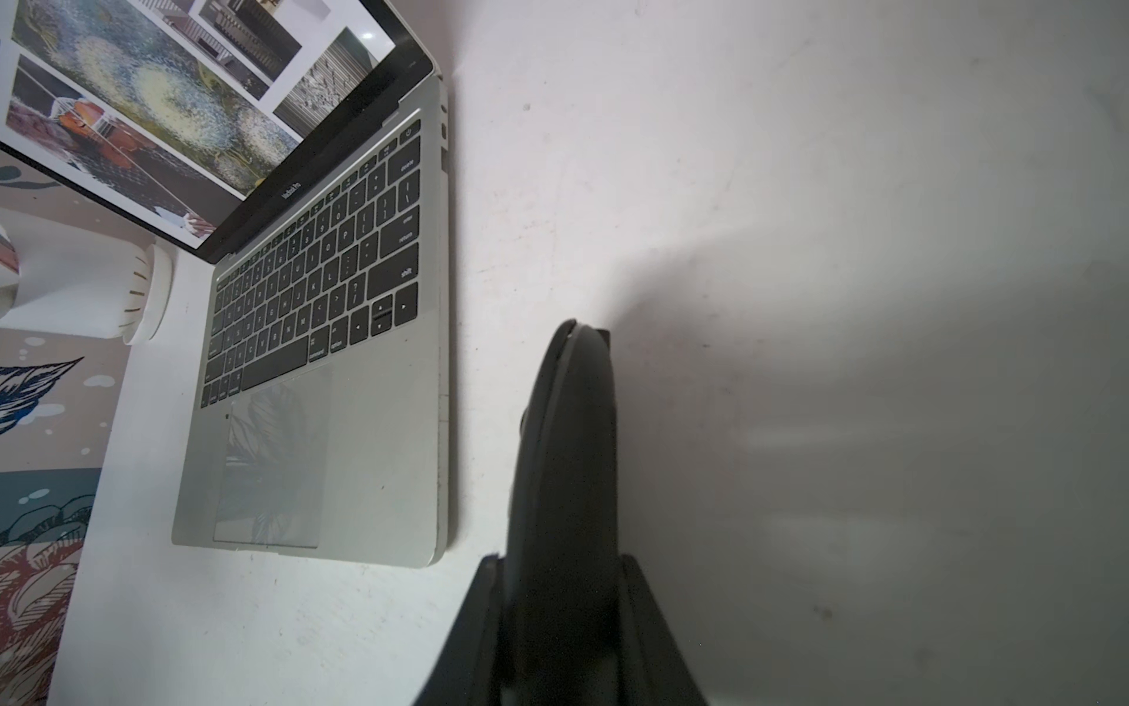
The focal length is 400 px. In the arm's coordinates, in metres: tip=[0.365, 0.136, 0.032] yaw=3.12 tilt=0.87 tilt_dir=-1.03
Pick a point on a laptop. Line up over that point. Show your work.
Laptop: pixel (249, 123)
Spot straight below the gripper: (612, 555)
Offset right in the image ≈ -0.220 m
Offset up in the image ≈ 0.207 m
Image right, in the arm's axes = (cos(yaw), sin(yaw)) = (cos(3.12), sin(3.12)) = (-1.000, 0.022)
Image up, in the arm's axes = (-sin(yaw), cos(yaw)) = (-0.022, -1.000)
Move = offset right × image right + offset up × image up = -0.220 × (-1.000, 0.022) + 0.207 × (-0.022, -1.000) = (0.215, -0.212) m
Goal = tip + move = (0.365, 0.136) + (0.215, -0.212) = (0.580, -0.076) m
Distance to move = √(0.215² + (-0.212)²) = 0.302 m
Already lined up (within 0.02 m)? 0.302 ≥ 0.02, so no
